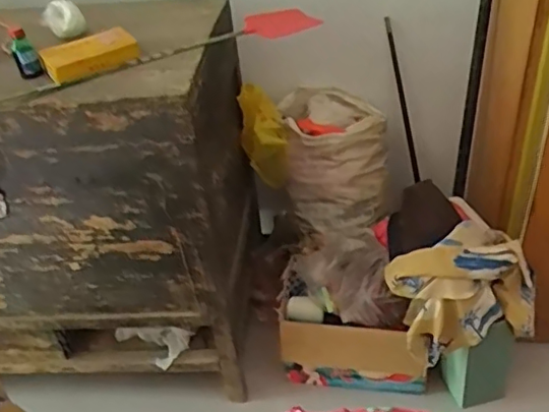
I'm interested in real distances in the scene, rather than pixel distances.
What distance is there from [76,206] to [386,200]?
2.941 feet

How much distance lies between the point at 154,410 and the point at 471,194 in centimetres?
109.0

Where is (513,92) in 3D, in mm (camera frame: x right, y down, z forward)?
(546, -260, 1367)

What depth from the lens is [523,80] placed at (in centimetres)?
131.5

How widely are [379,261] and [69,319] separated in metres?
0.814

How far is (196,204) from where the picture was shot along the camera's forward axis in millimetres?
1307

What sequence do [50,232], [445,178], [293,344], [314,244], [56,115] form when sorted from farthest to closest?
[445,178] > [314,244] > [293,344] > [50,232] > [56,115]

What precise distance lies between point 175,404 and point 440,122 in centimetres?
126.9

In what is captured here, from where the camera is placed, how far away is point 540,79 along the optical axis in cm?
126.9

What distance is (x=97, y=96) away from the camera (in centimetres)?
117.4

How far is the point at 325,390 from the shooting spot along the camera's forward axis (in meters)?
1.713

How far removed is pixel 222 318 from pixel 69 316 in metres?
0.397

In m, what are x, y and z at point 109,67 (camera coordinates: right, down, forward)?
(-0.345, -0.289, 1.285)

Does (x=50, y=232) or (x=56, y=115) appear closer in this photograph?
(x=56, y=115)

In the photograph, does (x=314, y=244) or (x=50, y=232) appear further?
(x=314, y=244)

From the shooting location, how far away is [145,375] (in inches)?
65.17

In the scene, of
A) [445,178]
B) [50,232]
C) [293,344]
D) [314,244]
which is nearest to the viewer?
[50,232]

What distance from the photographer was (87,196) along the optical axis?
4.414 ft

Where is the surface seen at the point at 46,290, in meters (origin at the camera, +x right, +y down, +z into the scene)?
(-0.568, 0.210, 1.518)

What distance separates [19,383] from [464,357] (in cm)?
123.2

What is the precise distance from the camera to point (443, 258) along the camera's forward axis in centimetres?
135.9

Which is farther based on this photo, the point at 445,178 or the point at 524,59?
the point at 445,178

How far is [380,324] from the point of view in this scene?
1542 millimetres
